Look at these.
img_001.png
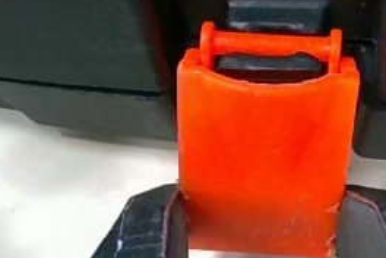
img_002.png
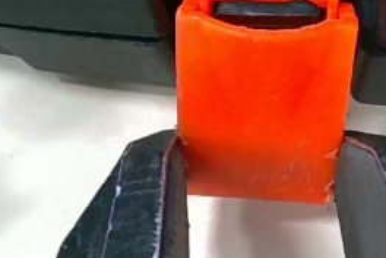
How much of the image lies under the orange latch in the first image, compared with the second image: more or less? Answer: less
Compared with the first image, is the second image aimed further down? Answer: yes
